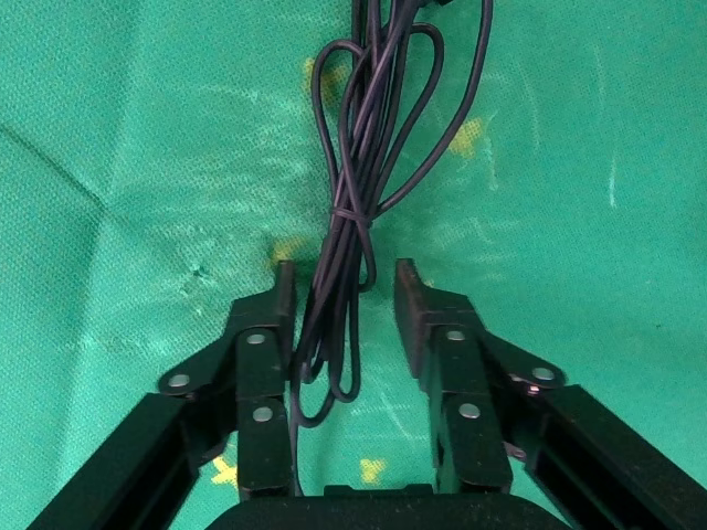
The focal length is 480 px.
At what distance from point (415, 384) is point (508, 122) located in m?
0.108

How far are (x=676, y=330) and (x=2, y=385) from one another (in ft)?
0.921

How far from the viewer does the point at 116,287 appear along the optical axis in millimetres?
155

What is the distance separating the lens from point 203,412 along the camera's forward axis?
10.9 centimetres

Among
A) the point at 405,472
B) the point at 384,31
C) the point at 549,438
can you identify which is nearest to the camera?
the point at 549,438

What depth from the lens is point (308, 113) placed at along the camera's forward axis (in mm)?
160

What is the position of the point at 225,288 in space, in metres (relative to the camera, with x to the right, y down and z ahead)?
(-0.045, 0.008, 0.167)

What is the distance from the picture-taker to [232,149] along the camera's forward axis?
0.510 feet

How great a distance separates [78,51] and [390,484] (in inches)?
7.88

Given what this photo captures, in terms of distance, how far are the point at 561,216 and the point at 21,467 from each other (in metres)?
0.223

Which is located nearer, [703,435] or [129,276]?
[129,276]

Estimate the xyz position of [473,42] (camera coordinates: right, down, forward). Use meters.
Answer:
(0.041, -0.077, 0.171)

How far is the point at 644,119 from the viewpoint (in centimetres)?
19.9

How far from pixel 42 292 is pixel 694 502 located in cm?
17.3

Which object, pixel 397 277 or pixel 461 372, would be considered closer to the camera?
pixel 461 372

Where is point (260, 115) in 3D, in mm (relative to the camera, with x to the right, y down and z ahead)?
(-31, -49, 155)

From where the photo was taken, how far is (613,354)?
22.7 centimetres

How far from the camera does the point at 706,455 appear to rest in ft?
0.882

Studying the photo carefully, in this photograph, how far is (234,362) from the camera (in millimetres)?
123

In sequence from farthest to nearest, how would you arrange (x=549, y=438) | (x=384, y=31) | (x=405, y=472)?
(x=405, y=472) → (x=384, y=31) → (x=549, y=438)

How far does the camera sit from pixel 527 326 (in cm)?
20.8

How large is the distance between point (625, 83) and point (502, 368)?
138mm

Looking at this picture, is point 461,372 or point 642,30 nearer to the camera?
point 461,372
